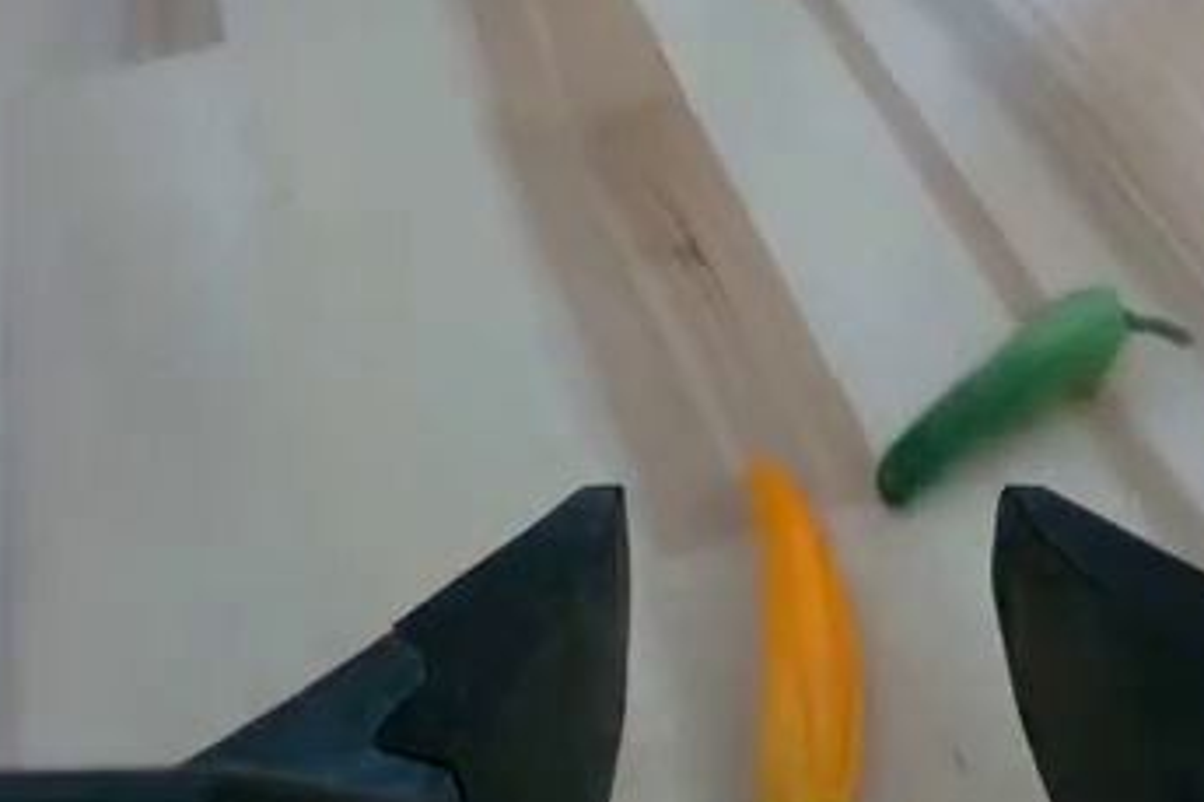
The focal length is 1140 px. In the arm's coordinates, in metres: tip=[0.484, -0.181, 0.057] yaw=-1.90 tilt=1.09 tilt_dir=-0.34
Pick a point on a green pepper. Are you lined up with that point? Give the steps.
Green pepper: pixel (1006, 390)
Where the gripper would land, going straight down: (782, 761)
Gap right in the image ~ 0.038 m
Gap up in the image ~ 0.061 m
Image right, in the arm's axes = (cos(yaw), sin(yaw)) = (cos(-1.90), sin(-1.90)) = (-0.323, -0.946)
Image up, in the arm's axes = (-sin(yaw), cos(yaw)) = (0.946, -0.323)
Move = gap right * image right + gap up * image up = 0.038 * (-0.323, -0.946) + 0.061 * (0.946, -0.323) = (0.045, -0.056) m
Goal = tip + move = (0.484, -0.181) + (0.045, -0.056) = (0.529, -0.237) m
Distance to move = sqrt(0.045**2 + (-0.056)**2) = 0.072 m
Lined up (within 0.02 m)? 0.072 >= 0.02, so no
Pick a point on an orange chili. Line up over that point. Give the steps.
Orange chili: pixel (796, 660)
Where the gripper would land, going straight down: (782, 761)
Gap right in the image ~ 0.001 m
Gap up in the image ~ 0.014 m
Image right, in the arm's axes = (cos(yaw), sin(yaw)) = (cos(-1.90), sin(-1.90)) = (-0.323, -0.946)
Image up, in the arm's axes = (-sin(yaw), cos(yaw)) = (0.946, -0.323)
Move = gap right * image right + gap up * image up = 0.001 * (-0.323, -0.946) + 0.014 * (0.946, -0.323) = (0.013, -0.005) m
Goal = tip + move = (0.484, -0.181) + (0.013, -0.005) = (0.497, -0.186) m
Distance to move = sqrt(0.013**2 + (-0.005)**2) = 0.014 m
Lined up to begin with (within 0.02 m)? 0.014 < 0.02, so yes
